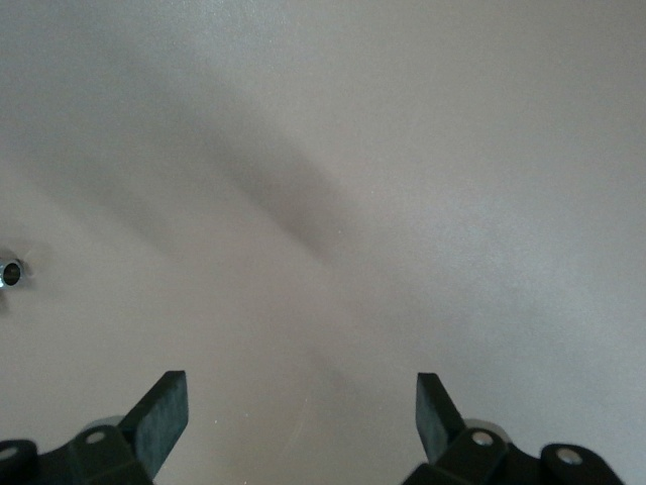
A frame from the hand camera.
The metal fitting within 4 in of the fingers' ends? No
